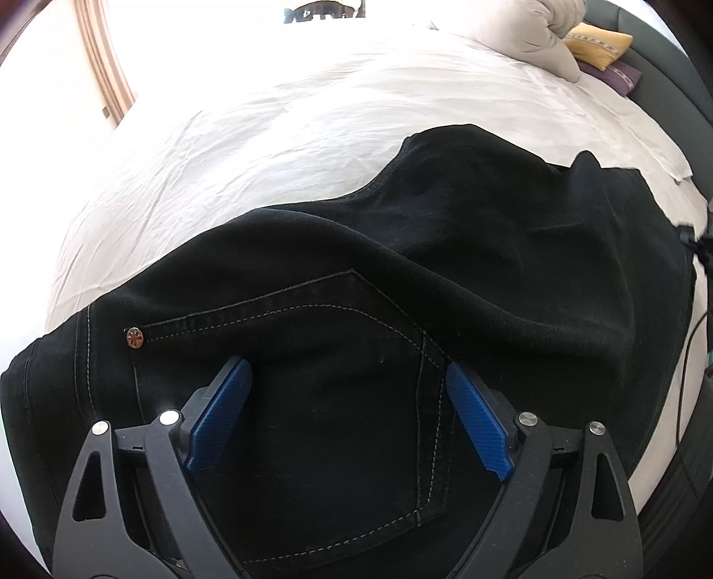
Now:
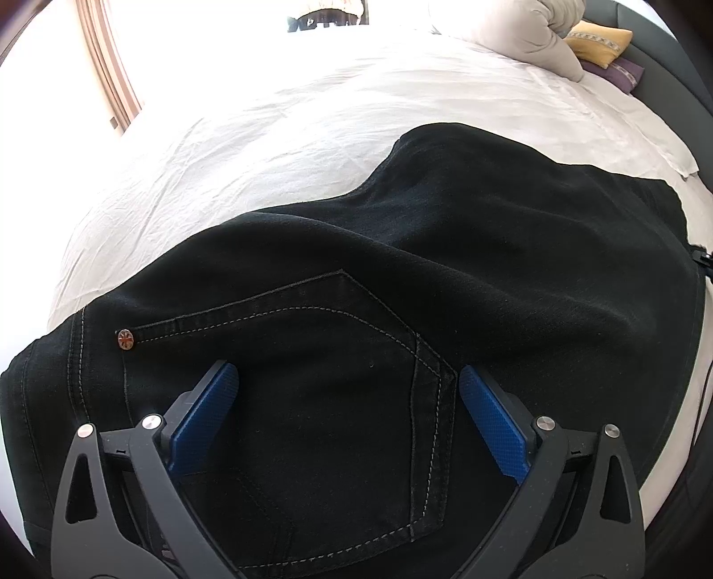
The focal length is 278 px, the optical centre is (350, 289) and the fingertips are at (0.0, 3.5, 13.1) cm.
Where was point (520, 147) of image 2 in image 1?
[527, 155]
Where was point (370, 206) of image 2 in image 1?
[377, 210]
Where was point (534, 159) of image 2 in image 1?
[539, 168]
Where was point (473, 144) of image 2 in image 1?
[483, 151]
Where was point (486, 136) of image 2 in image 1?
[496, 143]
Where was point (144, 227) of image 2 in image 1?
[145, 222]
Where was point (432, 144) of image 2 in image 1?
[443, 150]
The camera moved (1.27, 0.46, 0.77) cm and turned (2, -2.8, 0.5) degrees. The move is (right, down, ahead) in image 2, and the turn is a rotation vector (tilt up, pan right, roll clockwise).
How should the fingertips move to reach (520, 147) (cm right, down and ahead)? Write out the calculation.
Same point in image 1: (527, 155)
Lens distortion: too large to triangulate
Depth ~ 16.7 cm
Right of the camera ~ 13.4 cm
Down from the camera ~ -11.2 cm
From the fingertips = (right, down, depth) - fingertips = (13.4, -11.2, 16.7) - (0.0, 3.5, 13.1) = (13.4, -14.7, 3.6) cm
Would closing now pinch that exact spot? no
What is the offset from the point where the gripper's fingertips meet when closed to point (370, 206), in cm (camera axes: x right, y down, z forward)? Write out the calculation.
Same point in image 1: (377, 210)
Lens distortion: small
Corrected for the turn = (377, 210) rotated by (-2, 2.8, -0.5) degrees = (390, 220)
Disparity in x = 390 - 370 = 20 px
Pixels from centre = 390 - 350 = 40 px
Depth = (focal length * move right - pixels from centre * move ahead) / disparity = (278 * 1.27 - 40 * 0.77) / 20 = (353.06 - 30.8) / 20 = 322.26 / 20 = 16.1 cm
Right of the camera = (x - centre x) * depth / focal length = (370 - 350) * 16.1 / 278 = 1.2 cm
Down from the camera = (y - centre y) * depth / focal length = (206 - 289) * 16.1 / 278 = -4.8 cm
From the fingertips = (right, down, depth) - fingertips = (1.2, -4.8, 16.1) - (0.0, 3.5, 13.1) = (1.2, -8.3, 3.0) cm
Would closing now pinch that exact spot? no
